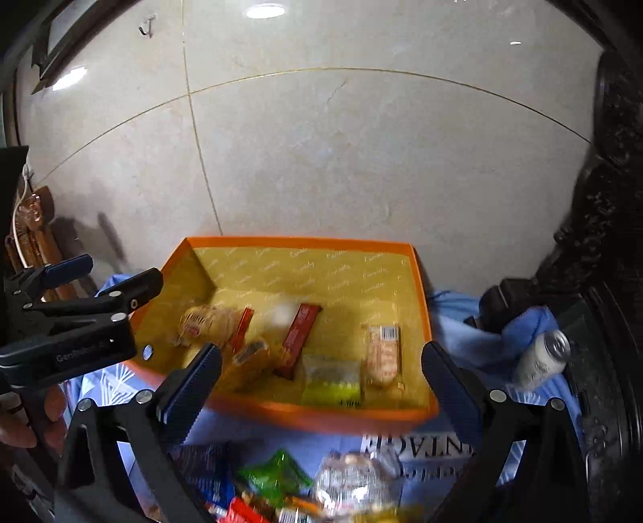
camera to the green pack at 277,473 distance pls
Answer:
Estimated at 7.5 in.
Is distance camera to point 237,122 smaller than 16 in? Answer yes or no.
Answer:
yes
Compare the depth of point 375,287 and the green-yellow pack at 331,380. Which is farther?
Answer:
Point 375,287 is farther.
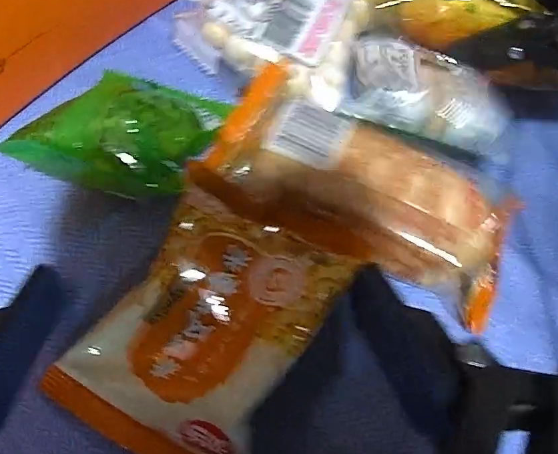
camera to the orange snack packet at 203,338 distance pls
Answer:
Estimated at 3.9 in.
Is distance camera to the biscuit pack at 372,184 smaller than 3.2 in? Answer yes or no.
Answer:
no
Compare the depth of point 520,164 and the green packet at 125,136. Which is farther?
Answer:
Point 520,164 is farther.
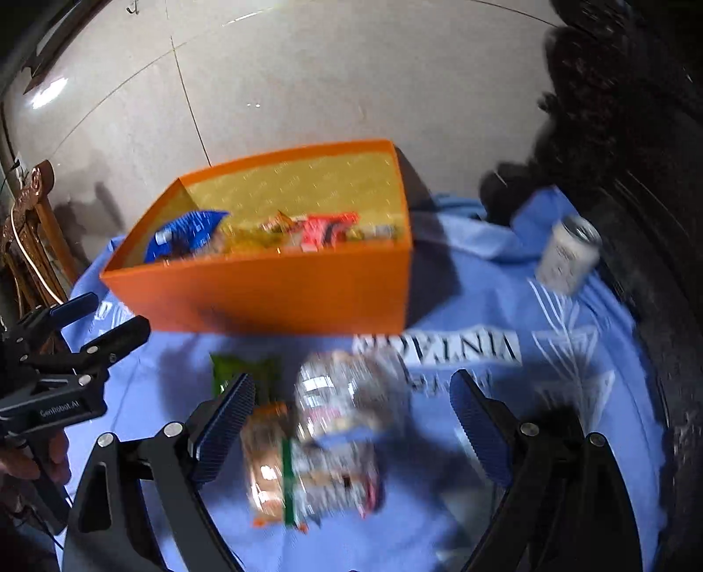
camera to the white can at 569,251 distance pls
Answer:
Estimated at 8.4 in.
Is distance camera to the orange box at 281,299 smaller than 4 in? Answer yes or no.
Answer:
no
Compare the depth of the orange packet at 264,467 and the blue cloth at 505,308. Which is farther?
Answer:
The blue cloth is farther.
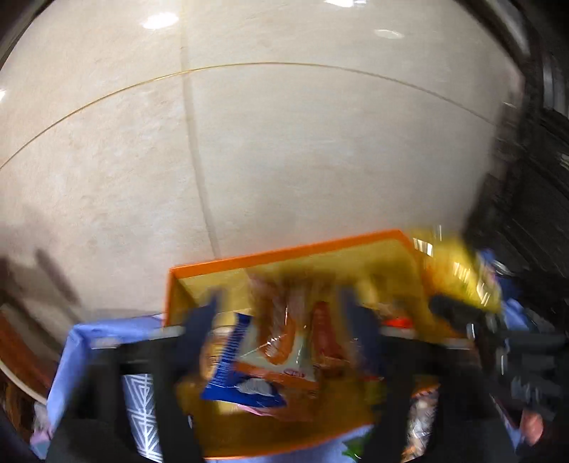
camera to the orange box at 284,254 distance pls
Answer:
Estimated at 11.0 in.
Is distance camera to point 98,293 smaller than 4 in? Answer yes or no.
Answer:
no
Compare the depth of point 425,91 and point 120,278. Which is farther?
Answer:
Point 120,278 is farther.
